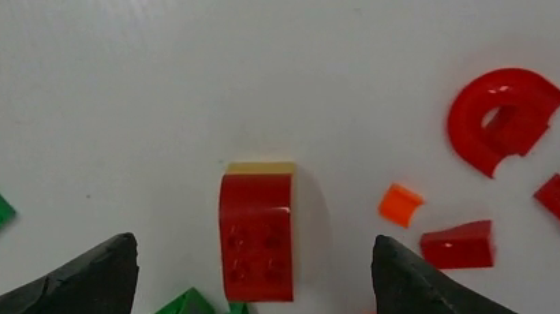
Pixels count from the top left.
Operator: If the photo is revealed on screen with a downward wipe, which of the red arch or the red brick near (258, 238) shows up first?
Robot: The red arch.
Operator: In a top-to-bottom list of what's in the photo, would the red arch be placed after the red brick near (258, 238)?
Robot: No.
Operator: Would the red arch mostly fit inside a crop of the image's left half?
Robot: No.
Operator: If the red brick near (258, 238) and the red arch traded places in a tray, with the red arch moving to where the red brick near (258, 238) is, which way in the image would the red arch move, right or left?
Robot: Left.
